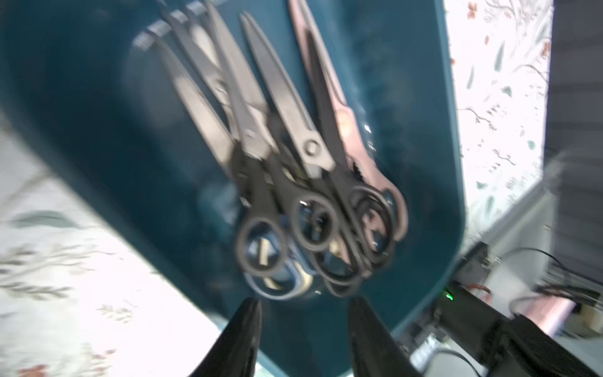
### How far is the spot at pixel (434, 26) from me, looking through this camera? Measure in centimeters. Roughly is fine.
The distance between the lens and the spot at pixel (434, 26) is 10 centimeters.

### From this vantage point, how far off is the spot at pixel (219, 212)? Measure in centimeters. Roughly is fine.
The spot at pixel (219, 212) appears at a camera distance of 14 centimeters.

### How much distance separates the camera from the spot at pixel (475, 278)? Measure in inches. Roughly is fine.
The range from the camera to the spot at pixel (475, 278) is 12 inches.

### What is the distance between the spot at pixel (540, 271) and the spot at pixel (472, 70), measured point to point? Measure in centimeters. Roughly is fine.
The distance from the spot at pixel (540, 271) to the spot at pixel (472, 70) is 49 centimeters.

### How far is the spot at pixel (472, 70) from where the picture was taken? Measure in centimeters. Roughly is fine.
Relative to the camera, the spot at pixel (472, 70) sits at a depth of 21 centimeters.

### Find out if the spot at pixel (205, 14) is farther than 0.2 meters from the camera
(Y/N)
N

